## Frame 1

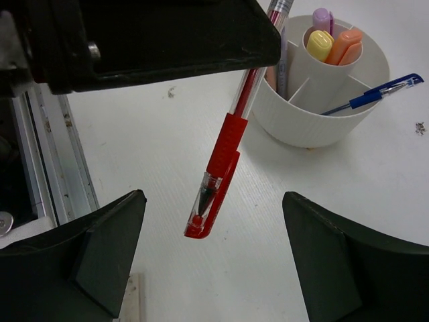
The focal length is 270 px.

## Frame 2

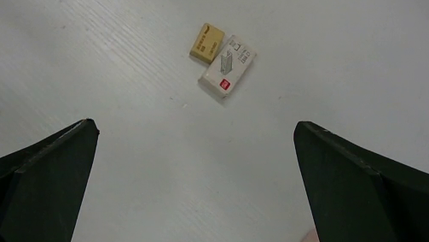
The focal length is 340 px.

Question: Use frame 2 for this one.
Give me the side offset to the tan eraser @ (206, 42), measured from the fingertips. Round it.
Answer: 1 centimeter right

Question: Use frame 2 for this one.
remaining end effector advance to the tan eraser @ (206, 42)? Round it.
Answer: 15 centimeters

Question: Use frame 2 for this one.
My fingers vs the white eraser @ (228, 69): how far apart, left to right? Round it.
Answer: 3 centimeters right

